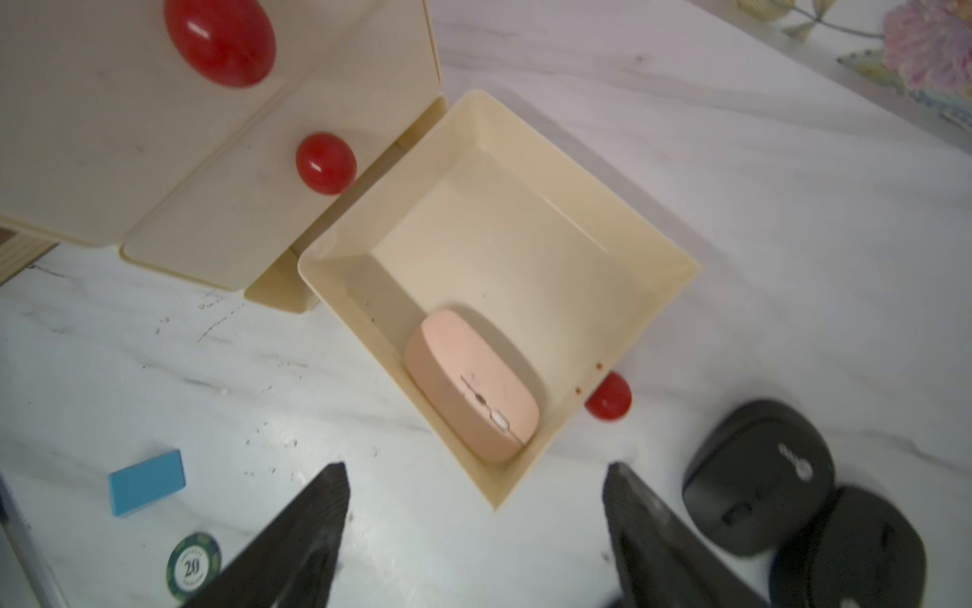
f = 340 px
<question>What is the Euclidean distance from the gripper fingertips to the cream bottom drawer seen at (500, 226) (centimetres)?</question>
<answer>It measures 22.2 cm.</answer>
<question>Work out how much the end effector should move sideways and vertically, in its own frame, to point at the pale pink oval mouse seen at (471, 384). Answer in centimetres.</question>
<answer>Shift 0.4 cm to the left and 7.1 cm down.</answer>
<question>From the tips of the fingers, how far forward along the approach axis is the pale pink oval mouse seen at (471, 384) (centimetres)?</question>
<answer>Something like 12.2 cm.</answer>
